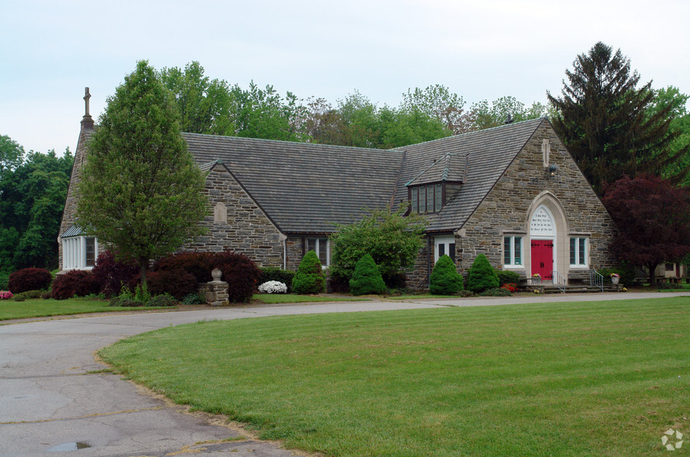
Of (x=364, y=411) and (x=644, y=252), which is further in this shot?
(x=644, y=252)

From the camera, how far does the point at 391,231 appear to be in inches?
1256

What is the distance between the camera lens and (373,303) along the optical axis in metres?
26.1

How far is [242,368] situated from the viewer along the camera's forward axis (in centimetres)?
1098

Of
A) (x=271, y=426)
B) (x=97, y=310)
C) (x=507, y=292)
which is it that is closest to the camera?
(x=271, y=426)

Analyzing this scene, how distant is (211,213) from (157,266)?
456 cm

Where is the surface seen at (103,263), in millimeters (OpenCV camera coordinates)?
(-9839, 1410, 28344)

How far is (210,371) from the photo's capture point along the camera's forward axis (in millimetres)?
10875

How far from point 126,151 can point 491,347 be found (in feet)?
61.1

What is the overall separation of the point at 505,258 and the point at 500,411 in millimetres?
27629

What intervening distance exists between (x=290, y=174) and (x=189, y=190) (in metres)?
12.1

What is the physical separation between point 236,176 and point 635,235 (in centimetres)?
2131

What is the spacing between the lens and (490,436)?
6848 millimetres

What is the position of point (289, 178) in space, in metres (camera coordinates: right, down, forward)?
(-3.02, -2.72, 37.72)

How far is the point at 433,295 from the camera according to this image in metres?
30.9

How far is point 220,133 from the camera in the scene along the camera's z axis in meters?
56.6

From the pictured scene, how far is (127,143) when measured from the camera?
2652cm

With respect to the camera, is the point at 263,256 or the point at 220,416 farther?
the point at 263,256

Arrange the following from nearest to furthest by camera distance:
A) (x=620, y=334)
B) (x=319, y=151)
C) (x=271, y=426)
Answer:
1. (x=271, y=426)
2. (x=620, y=334)
3. (x=319, y=151)

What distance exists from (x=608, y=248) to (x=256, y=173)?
1943cm

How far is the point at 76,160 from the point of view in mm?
38125

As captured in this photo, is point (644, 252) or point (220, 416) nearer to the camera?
point (220, 416)

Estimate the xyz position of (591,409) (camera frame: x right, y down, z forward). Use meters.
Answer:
(2.71, 1.99, 7.63)
